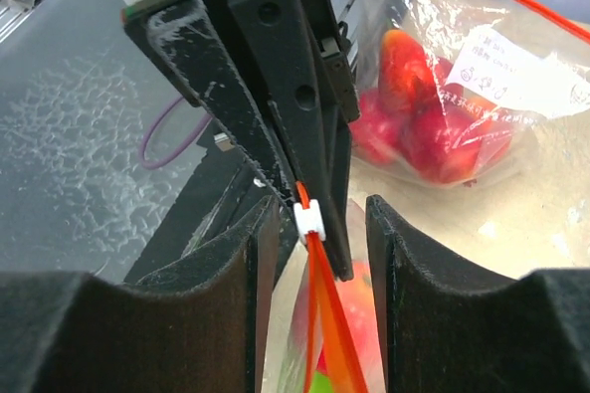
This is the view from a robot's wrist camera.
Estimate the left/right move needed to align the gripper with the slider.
0.4 cm to the left
